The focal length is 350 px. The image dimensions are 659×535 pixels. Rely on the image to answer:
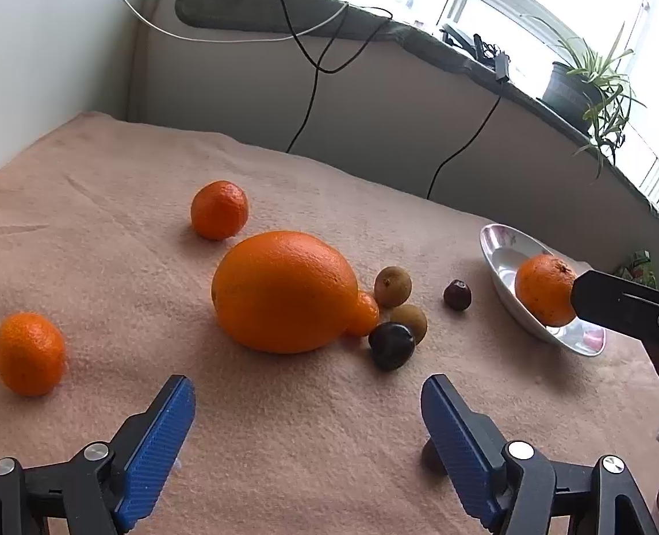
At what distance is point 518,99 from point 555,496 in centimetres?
59.6

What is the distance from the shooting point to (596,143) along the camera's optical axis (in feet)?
1.468

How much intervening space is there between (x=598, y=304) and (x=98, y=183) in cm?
32.6

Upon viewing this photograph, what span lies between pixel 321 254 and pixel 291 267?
19 mm

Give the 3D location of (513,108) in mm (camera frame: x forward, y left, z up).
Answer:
(486, -307, 264)

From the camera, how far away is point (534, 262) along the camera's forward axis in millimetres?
290

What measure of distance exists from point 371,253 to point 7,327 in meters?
0.255

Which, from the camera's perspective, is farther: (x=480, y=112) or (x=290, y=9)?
(x=480, y=112)

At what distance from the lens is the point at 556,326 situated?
272 millimetres

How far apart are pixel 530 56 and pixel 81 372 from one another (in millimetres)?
1597

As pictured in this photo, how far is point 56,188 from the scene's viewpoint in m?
0.212

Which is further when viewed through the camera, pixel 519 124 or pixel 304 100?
pixel 519 124

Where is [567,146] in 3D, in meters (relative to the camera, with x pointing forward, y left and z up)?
(0.530, -0.452, 0.233)

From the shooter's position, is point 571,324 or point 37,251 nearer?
point 37,251

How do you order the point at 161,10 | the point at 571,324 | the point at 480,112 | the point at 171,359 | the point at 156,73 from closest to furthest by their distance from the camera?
the point at 171,359, the point at 571,324, the point at 161,10, the point at 156,73, the point at 480,112

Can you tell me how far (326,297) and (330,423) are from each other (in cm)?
6.3

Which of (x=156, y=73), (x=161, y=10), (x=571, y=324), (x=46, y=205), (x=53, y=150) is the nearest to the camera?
(x=46, y=205)

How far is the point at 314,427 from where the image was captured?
158mm

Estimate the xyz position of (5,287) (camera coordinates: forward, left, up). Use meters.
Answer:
(0.138, 0.184, -0.008)

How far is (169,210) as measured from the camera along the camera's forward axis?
9.52 inches

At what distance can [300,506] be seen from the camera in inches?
4.90

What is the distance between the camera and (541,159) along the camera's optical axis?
1.794 ft

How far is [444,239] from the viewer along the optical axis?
0.357 metres
